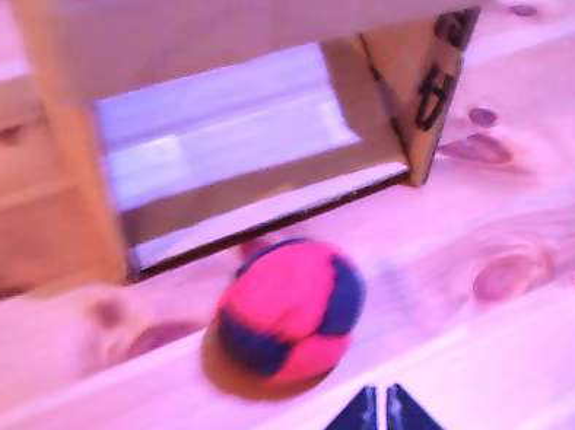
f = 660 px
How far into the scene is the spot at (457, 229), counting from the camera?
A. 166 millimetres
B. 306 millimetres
B
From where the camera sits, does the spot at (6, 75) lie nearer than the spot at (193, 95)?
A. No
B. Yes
A
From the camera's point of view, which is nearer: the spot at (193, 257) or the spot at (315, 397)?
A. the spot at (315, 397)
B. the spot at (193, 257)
A
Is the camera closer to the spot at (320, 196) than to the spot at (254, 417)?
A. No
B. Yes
A
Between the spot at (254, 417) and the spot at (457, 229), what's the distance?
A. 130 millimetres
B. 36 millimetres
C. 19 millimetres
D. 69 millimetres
A
